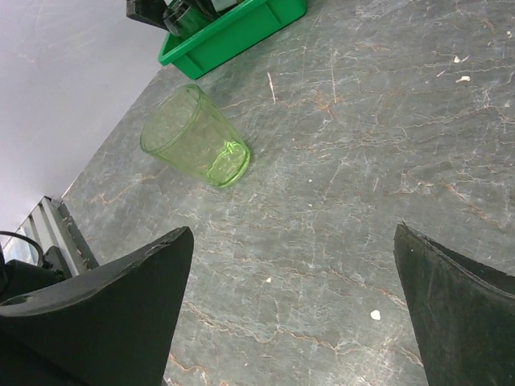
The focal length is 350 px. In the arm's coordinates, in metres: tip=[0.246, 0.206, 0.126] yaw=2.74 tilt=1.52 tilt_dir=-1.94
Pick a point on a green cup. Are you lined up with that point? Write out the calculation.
Green cup: at (191, 138)
Going straight down, the gripper lands at: (383, 307)
Error right in the picture ≈ -0.131 m
Error up in the picture ≈ 0.155 m
Picture right, in the arm's axes = (cos(yaw), sin(yaw)) = (cos(2.74), sin(2.74)) = (-0.920, 0.391)
Picture up, in the arm's axes = (-sin(yaw), cos(yaw)) = (-0.391, -0.920)
Move = error right * picture right + error up * picture up = -0.131 * (-0.920, 0.391) + 0.155 * (-0.391, -0.920) = (0.060, -0.194) m
Target = tip + move = (0.246, 0.206) + (0.060, -0.194) = (0.306, 0.012) m
Length of the move = sqrt(0.060^2 + (-0.194)^2) = 0.203 m
Lined up (within 0.02 m)? 0.203 >= 0.02, so no
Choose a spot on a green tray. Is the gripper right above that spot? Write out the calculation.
Green tray: at (260, 16)
Going straight down, the gripper lands at: (383, 307)
Error right in the picture ≈ -0.096 m
Error up in the picture ≈ 0.399 m
Picture right, in the arm's axes = (cos(yaw), sin(yaw)) = (cos(2.74), sin(2.74)) = (-0.920, 0.391)
Picture up, in the arm's axes = (-sin(yaw), cos(yaw)) = (-0.391, -0.920)
Move = error right * picture right + error up * picture up = -0.096 * (-0.920, 0.391) + 0.399 * (-0.391, -0.920) = (-0.068, -0.405) m
Target = tip + move = (0.246, 0.206) + (-0.068, -0.405) = (0.178, -0.199) m
Length of the move = sqrt((-0.068)^2 + (-0.405)^2) = 0.411 m
Lined up (within 0.02 m)? 0.411 >= 0.02, so no
